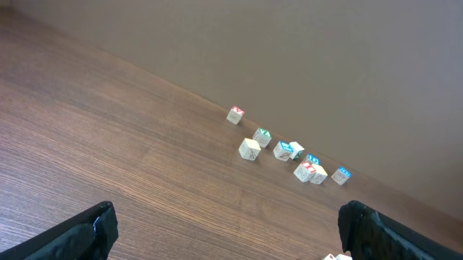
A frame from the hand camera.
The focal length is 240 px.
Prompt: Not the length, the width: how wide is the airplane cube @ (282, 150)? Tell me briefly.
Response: 3.8 cm, roughly.

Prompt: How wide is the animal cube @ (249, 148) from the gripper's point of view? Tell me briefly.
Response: Something like 3.6 cm.

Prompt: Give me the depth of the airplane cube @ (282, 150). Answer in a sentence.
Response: Its depth is about 52.3 cm.

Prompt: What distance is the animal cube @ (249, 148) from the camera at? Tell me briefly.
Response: 45.8 cm from the camera.

